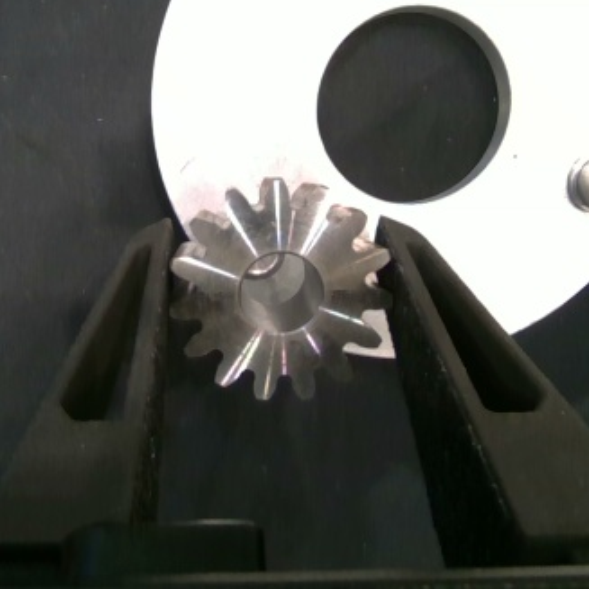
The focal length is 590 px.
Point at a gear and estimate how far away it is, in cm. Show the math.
Location: (278, 263)
Endpoints: (280, 179), (280, 377)
Size in the image = 377 - 179 = 198 px
Physical size ≈ 3.7 cm
Distance = focal length * physical size / size in the image = 590 * 3.7 / 198 = 11.0 cm
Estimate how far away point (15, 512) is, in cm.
6.5
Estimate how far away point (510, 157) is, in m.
0.152
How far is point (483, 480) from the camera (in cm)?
7.0
